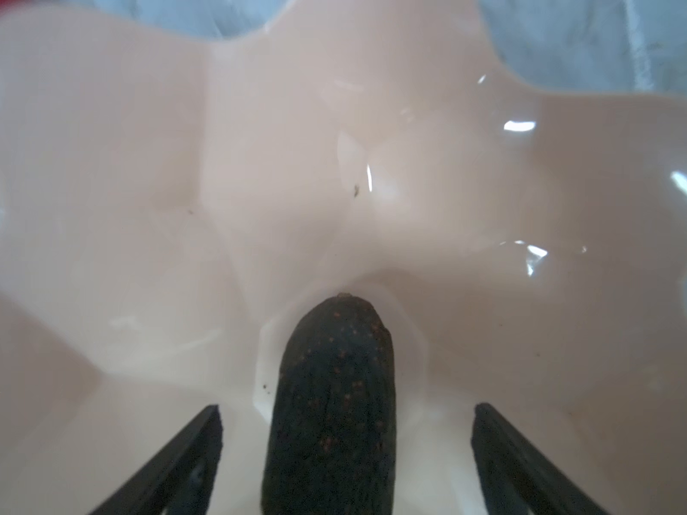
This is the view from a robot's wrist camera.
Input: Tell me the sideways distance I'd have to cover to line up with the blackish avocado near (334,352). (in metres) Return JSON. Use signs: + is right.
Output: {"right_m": -0.003}
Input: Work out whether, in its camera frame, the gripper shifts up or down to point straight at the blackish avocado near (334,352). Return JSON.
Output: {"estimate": "up"}
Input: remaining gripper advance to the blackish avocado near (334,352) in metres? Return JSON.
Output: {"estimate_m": 0.009}
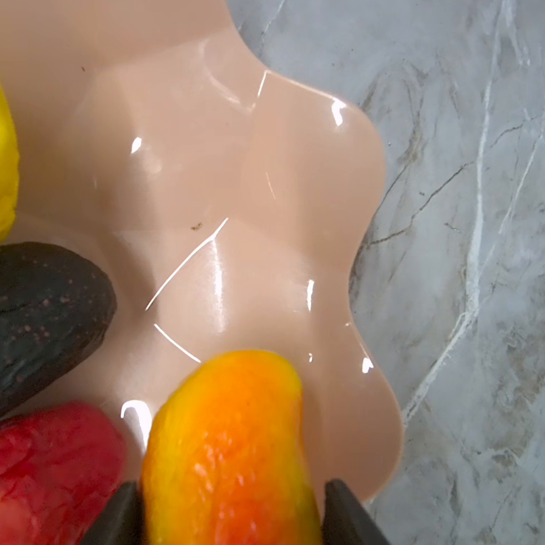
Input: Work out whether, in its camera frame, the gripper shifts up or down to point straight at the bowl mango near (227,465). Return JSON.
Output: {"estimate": "up"}
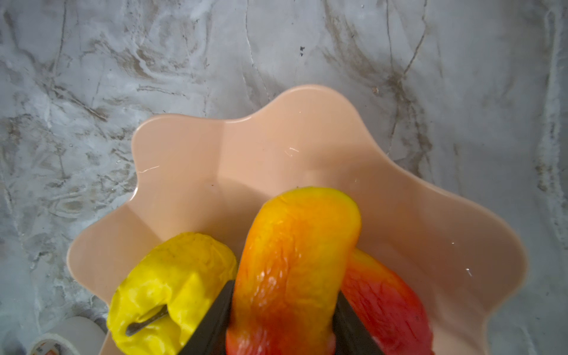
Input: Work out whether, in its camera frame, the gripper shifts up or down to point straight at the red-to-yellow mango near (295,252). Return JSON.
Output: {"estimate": "up"}
